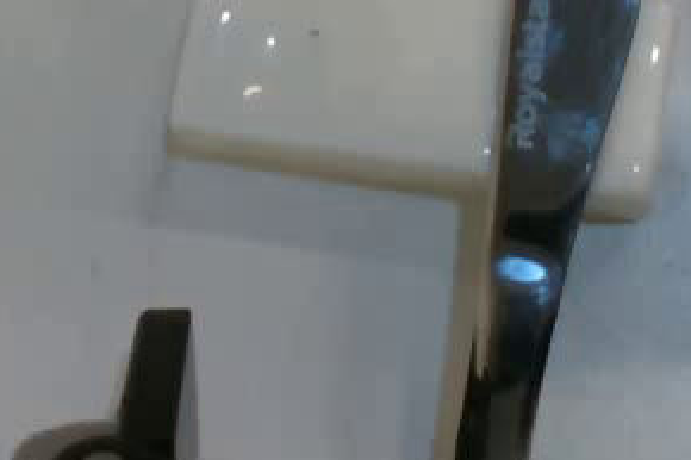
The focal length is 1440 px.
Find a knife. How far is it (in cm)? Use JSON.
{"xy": [582, 39], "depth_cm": 21.4}
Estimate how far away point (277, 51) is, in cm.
22.2
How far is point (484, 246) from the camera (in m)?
0.22
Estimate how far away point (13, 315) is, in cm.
23.5
